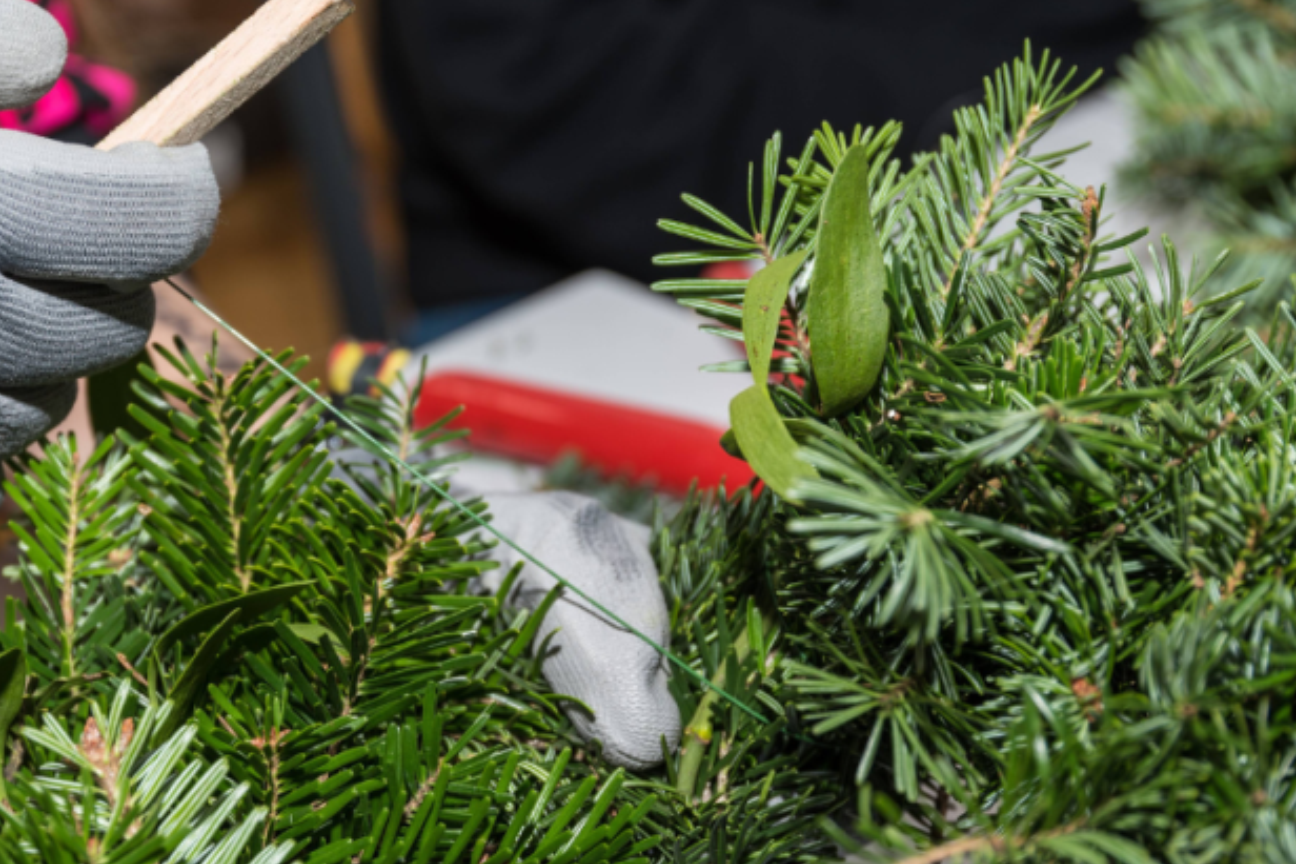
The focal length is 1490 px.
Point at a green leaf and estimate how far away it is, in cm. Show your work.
Position in the image: (846, 293)
Edges: (842, 413), (853, 146)
Apparent size = √((853 - 842)² + (413 - 146)²) = 267 px
True size ≈ 5.6 cm
Depth = focal length · true size / apparent size = 1490 · 5.6 / 267 = 31.3 cm
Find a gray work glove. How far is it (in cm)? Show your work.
Position in the image: (585, 629)
Edges: (541, 492), (655, 762)
Apparent size = √((655 - 541)² + (762 - 492)²) = 293 px
True size ≈ 7.3 cm
Depth = focal length · true size / apparent size = 1490 · 7.3 / 293 = 37.1 cm
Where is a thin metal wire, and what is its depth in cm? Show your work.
Position in the image: (463, 507)
Edges: (167, 282), (760, 717)
Apparent size = √((760 - 167)² + (717 - 282)²) = 735 px
True size ≈ 17.8 cm
Depth = focal length · true size / apparent size = 1490 · 17.8 / 735 = 36.1 cm
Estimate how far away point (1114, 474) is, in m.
0.307
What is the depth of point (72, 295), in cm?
39.9
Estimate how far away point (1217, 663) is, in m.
0.279
